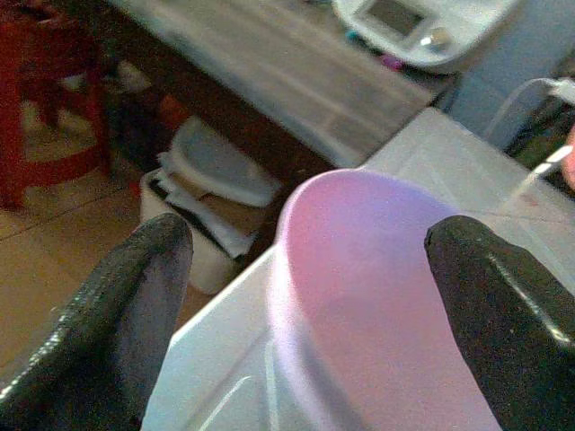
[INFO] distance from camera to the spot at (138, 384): 6.7 centimeters
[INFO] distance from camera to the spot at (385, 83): 55.5 centimeters
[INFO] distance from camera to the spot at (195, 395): 14.3 centimeters
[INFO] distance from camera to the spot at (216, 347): 15.8 centimeters
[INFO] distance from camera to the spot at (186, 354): 15.1 centimeters
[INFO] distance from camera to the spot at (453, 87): 82.6 centimeters
